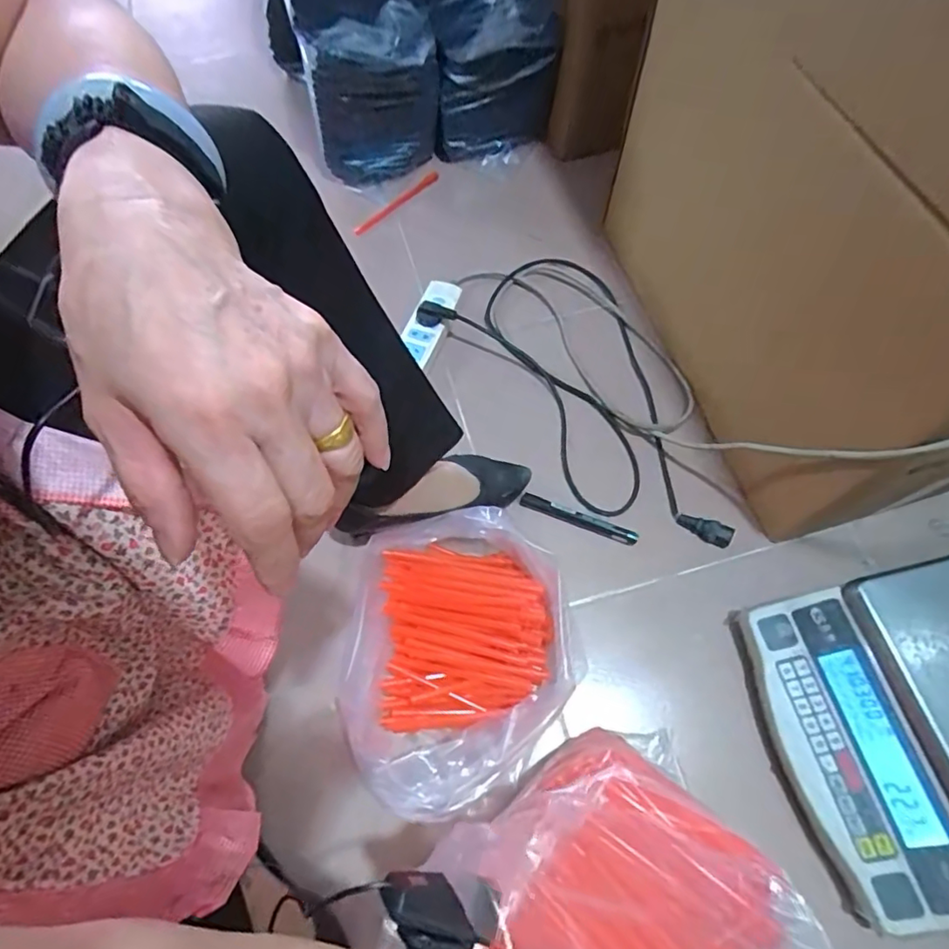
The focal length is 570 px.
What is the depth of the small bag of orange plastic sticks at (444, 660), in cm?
59.0
